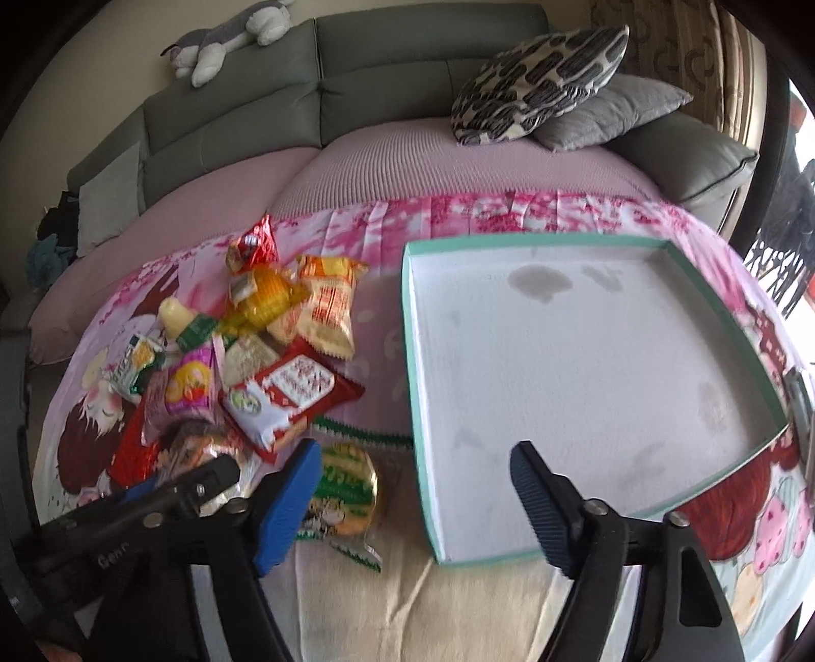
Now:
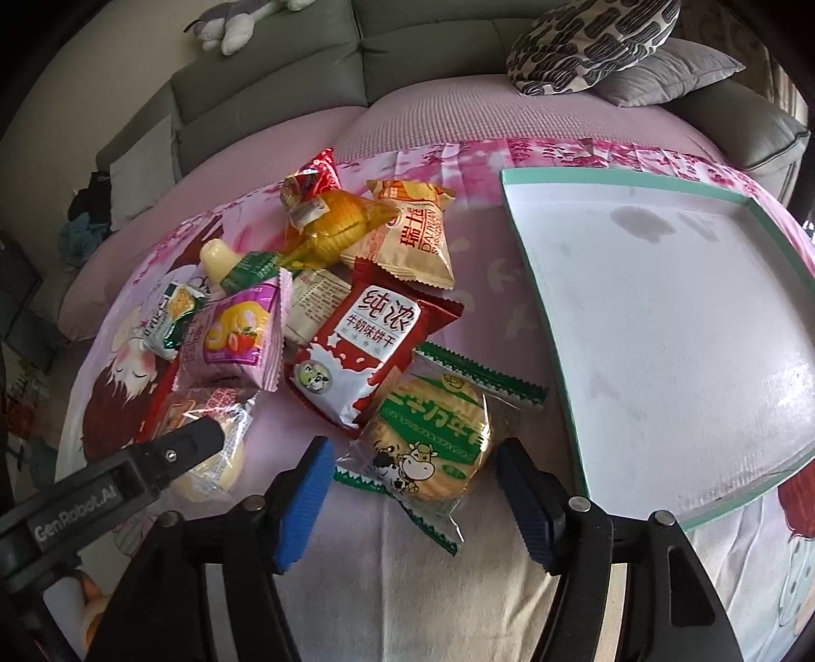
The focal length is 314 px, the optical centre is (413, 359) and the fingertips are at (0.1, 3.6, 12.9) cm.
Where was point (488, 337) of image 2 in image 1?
[377, 401]
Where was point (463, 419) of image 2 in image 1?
[355, 474]
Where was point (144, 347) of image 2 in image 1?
[112, 389]
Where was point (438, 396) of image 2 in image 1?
[334, 461]
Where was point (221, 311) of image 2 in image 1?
[174, 371]
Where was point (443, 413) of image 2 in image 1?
[340, 473]
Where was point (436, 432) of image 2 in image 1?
[339, 487]
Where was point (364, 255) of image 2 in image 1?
[284, 329]
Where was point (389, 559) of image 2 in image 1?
[301, 567]
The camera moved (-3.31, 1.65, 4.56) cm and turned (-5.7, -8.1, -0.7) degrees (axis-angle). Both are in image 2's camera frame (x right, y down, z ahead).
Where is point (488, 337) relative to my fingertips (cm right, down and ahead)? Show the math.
Same point in image 1: (377, 401)
Lens distortion: small
Without the rotation = (377, 401) rotated by (5.7, 8.1, 0.7) degrees = (421, 369)
Shift in x = 421 - 488 = -67 px
Pixels from centre = 421 - 413 = 8 px
Depth = (focal length · move right - pixels from centre · move ahead) / shift = (314 · (-3.31) - 8 · 4.56) / (-67) = (-1039.34 - 36.48) / (-67) = -1075.82 / (-67) = 16.1 cm
Right of the camera = (x - centre x) · depth / focal length = (488 - 413) · 16.1 / 314 = 3.8 cm
Down from the camera = (y - centre y) · depth / focal length = (337 - 359) · 16.1 / 314 = -1.1 cm
Offset = (right, down, depth) - fingertips = (3.8, -1.1, 16.1) - (0.1, 3.6, 12.9) = (3.7, -4.7, 3.2) cm
Would closing now pinch that exact spot? no
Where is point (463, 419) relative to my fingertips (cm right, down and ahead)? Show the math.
Same point in image 1: (355, 474)
Lens distortion: too large to triangulate
Depth by eye ≈ 11.7 cm
Right of the camera = (x - centre x) · depth / focal length = (463 - 413) · 11.7 / 314 = 1.9 cm
Down from the camera = (y - centre y) · depth / focal length = (419 - 359) · 11.7 / 314 = 2.2 cm
Offset = (right, down, depth) - fingertips = (1.9, 2.2, 11.7) - (0.1, 3.6, 12.9) = (1.8, -1.4, -1.2) cm
Would closing now pinch that exact spot? maybe
